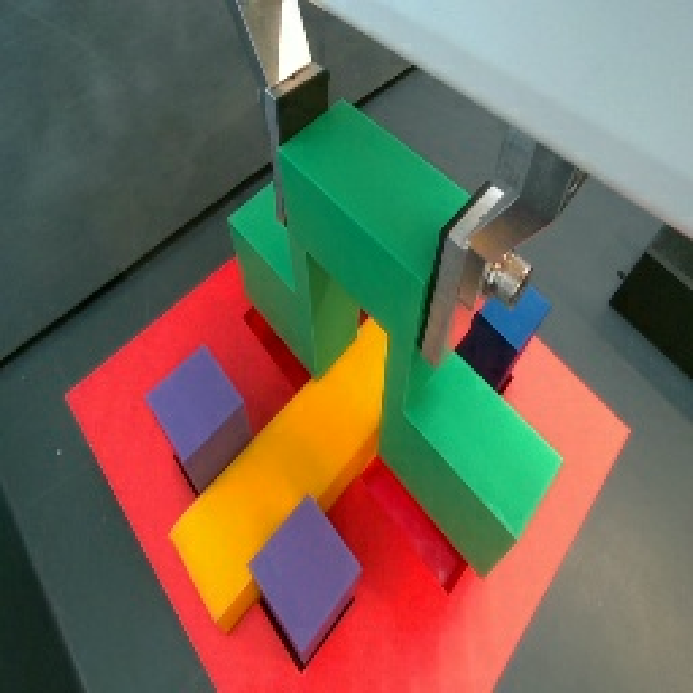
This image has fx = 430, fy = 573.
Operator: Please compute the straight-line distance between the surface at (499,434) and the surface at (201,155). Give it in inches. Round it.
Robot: approx. 12 inches
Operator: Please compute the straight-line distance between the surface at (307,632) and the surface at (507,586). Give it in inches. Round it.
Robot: approx. 4 inches
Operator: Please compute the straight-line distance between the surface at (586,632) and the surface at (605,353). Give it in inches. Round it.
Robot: approx. 6 inches
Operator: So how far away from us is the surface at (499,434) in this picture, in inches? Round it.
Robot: approx. 6 inches
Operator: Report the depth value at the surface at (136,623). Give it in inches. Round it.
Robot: approx. 9 inches
